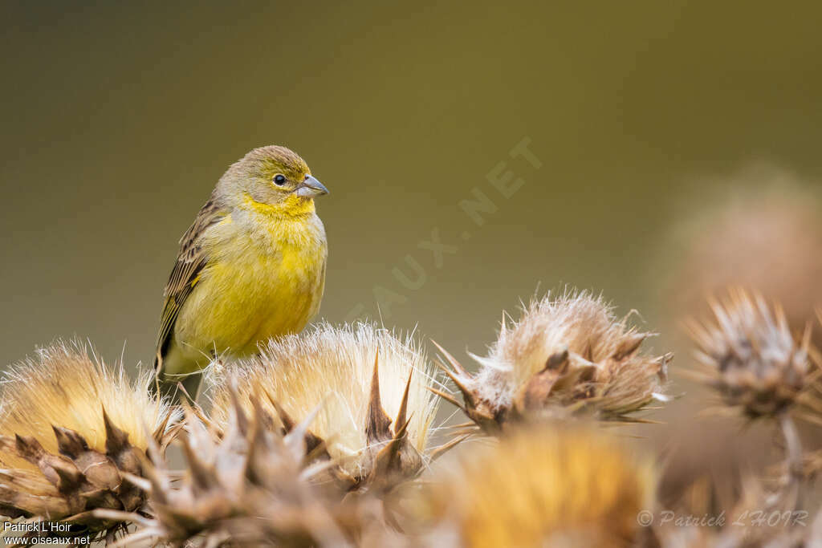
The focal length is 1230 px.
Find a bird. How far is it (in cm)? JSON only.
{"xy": [243, 269], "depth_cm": 43.3}
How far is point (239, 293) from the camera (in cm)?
43.0
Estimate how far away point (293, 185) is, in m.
0.461
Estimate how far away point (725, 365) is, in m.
0.249
